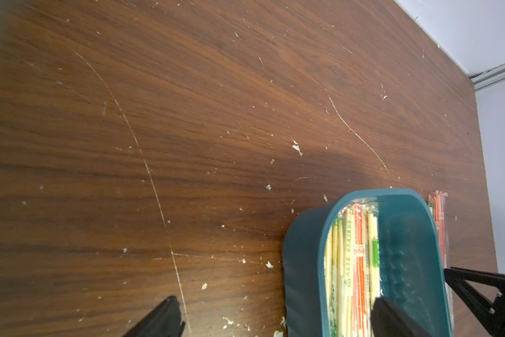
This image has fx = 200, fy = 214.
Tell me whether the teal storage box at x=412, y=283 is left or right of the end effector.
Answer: right
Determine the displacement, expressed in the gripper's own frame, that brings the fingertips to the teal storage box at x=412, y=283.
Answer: right by 15.6 cm, down by 10.8 cm, forward by 9.3 cm
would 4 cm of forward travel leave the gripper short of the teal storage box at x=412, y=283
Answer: yes
